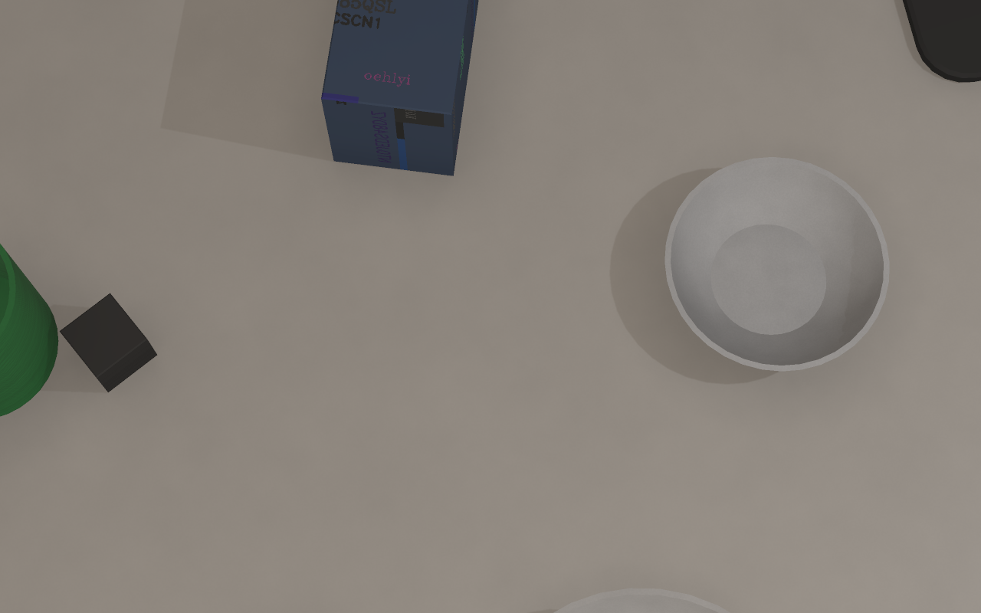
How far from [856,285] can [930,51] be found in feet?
0.471

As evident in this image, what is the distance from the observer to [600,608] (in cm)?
89.0

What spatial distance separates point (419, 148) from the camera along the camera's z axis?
0.958 meters

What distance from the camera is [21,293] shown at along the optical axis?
885 millimetres

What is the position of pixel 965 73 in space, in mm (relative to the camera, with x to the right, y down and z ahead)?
(257, -127, 1000)

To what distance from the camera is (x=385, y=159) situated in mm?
980

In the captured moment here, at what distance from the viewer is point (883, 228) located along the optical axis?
3.232 ft

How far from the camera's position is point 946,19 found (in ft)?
3.311

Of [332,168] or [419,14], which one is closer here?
[419,14]

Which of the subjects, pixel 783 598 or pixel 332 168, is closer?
pixel 783 598

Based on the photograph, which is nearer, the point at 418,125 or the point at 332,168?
the point at 418,125

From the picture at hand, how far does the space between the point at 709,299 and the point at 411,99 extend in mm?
191

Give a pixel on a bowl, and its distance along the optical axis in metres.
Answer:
(777, 263), 0.975 metres

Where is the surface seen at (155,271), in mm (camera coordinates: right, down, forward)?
(-177, -18, 975)

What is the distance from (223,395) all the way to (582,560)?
204 mm

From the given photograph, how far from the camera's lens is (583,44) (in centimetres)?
101.4

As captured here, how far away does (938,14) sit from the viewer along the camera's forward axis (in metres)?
1.010

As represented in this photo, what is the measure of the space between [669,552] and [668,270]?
14.3 cm
